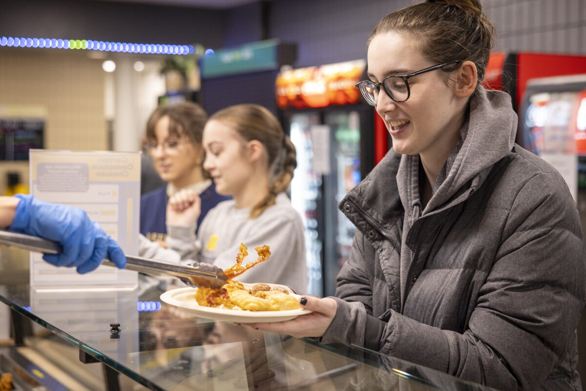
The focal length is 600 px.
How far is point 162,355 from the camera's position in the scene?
1316mm

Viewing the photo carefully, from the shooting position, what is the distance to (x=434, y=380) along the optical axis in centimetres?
115

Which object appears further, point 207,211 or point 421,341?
point 207,211

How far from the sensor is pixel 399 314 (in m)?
1.41

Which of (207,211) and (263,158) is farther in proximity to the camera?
(207,211)

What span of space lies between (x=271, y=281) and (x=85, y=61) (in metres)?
7.93

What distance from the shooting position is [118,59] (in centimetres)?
921

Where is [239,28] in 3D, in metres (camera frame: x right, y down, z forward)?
(-0.81, -2.51, 9.01)

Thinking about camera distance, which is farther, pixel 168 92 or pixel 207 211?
pixel 168 92

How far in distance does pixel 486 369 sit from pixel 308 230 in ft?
14.7

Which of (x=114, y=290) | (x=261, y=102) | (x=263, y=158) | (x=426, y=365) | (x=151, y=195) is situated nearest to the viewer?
(x=426, y=365)

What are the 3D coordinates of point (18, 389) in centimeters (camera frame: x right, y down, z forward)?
(-91, 64, 199)

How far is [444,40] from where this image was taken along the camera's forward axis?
146 cm

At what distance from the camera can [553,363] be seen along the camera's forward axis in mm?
1363

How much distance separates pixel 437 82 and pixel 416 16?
0.18m

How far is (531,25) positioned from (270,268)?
3.75 metres

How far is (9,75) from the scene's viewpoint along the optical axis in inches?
342

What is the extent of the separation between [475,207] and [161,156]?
2.14 m

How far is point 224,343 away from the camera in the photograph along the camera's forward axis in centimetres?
144

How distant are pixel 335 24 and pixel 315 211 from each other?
2811mm

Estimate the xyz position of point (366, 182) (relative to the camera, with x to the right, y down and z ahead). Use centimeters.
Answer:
(21, -4, 171)

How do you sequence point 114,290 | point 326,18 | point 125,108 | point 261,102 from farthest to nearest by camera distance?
point 125,108, point 326,18, point 261,102, point 114,290

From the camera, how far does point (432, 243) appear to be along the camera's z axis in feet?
4.95
